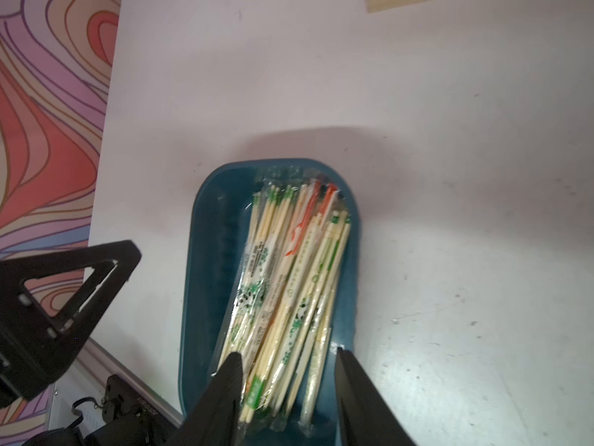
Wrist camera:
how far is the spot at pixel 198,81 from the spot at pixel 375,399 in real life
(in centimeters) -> 39.0
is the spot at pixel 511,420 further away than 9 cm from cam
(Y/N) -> Y.
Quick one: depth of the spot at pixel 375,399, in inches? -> 2.8
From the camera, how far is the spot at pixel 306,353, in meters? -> 0.240
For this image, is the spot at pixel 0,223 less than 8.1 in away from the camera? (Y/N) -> N.
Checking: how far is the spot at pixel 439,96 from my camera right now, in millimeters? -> 210
